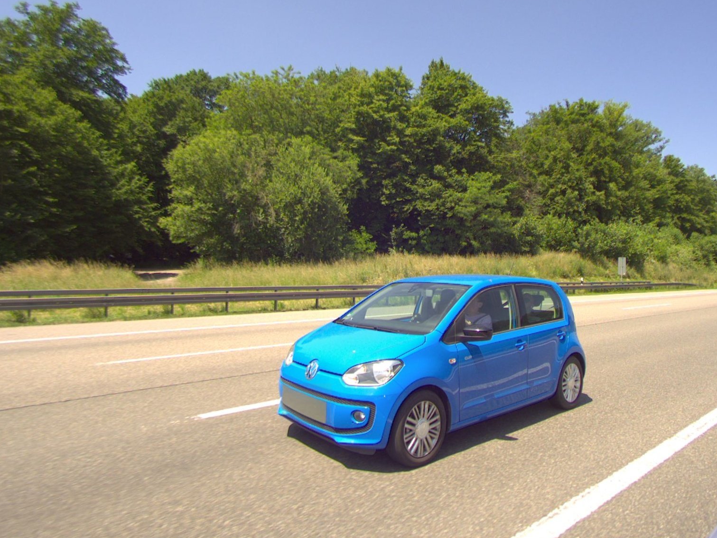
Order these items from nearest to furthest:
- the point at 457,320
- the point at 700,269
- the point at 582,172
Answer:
1. the point at 457,320
2. the point at 582,172
3. the point at 700,269

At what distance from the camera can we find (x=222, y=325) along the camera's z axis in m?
13.6

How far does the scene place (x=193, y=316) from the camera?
53.6 feet

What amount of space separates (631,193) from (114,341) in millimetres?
74546

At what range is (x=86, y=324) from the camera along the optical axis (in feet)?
45.7

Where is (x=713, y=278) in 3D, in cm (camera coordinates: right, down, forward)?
(4721, 129, 6108)

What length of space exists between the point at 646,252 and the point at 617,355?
54.5 metres

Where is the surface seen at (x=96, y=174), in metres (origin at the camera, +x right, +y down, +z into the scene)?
(-18.70, -6.53, 34.24)

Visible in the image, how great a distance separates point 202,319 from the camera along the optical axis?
15.3 m

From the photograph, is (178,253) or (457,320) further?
(178,253)

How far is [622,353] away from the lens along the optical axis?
28.6 ft

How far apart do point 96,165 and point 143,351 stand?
29.6 metres

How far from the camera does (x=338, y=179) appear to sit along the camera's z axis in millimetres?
36759

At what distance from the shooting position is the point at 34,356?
8.59 m

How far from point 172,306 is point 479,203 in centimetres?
3082

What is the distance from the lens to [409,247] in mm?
40791

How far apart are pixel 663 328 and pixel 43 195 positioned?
35688 mm

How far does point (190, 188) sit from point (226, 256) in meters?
5.75

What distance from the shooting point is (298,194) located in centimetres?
3204

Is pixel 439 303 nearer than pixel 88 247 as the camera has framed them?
Yes

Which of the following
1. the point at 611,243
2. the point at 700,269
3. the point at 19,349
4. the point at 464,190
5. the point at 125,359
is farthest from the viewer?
the point at 700,269

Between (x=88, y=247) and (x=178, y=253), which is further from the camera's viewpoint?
(x=178, y=253)

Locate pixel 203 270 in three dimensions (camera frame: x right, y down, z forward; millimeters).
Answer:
(-9943, 119, 30736)
